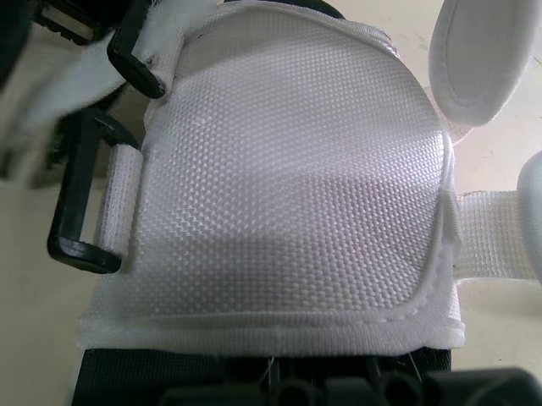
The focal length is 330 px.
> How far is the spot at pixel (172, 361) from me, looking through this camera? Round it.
7 cm
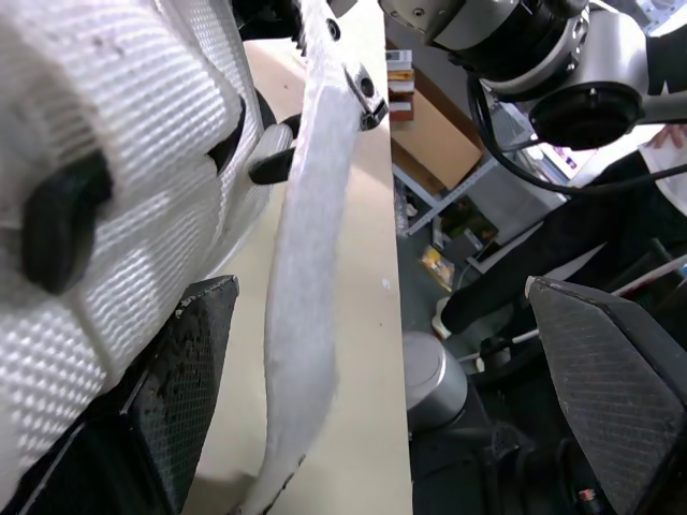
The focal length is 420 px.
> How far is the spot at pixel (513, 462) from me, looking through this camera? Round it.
27 cm
